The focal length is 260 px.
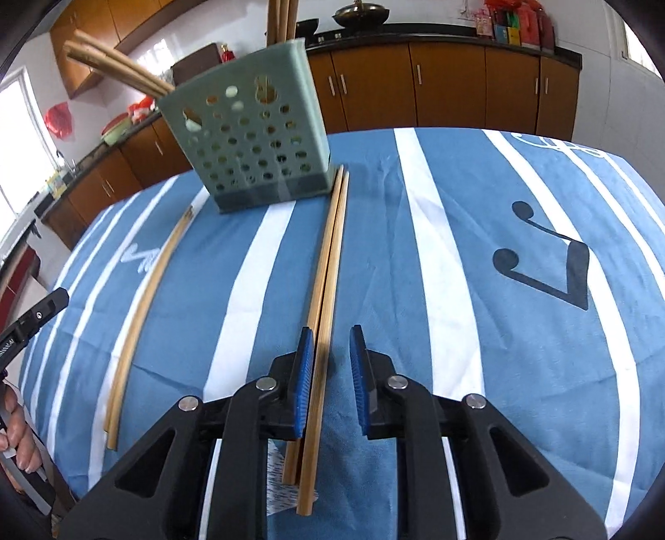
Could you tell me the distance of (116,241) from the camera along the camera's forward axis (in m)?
0.304

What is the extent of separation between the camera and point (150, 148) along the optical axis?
1.224 metres

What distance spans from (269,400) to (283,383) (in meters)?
0.012

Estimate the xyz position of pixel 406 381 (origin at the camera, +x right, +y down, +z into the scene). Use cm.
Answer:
(2.5, 3.7, 7.8)

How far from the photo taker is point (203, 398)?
129 millimetres

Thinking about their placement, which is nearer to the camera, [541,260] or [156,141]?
[541,260]

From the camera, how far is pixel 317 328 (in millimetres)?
143

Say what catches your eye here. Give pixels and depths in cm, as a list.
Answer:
- pale green perforated utensil holder [253, 137]: 18.6 cm

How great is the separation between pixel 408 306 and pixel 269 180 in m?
0.164

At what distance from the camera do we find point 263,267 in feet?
0.619

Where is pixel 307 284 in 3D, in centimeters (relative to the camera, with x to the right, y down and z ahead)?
(-1.6, 1.0, 16.9)

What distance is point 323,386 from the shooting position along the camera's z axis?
0.400 ft

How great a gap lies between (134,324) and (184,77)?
2034mm

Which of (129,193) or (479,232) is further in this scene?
(129,193)

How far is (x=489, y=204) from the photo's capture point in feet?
0.600

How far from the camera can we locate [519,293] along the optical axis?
129 mm

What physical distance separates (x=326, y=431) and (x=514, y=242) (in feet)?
0.573
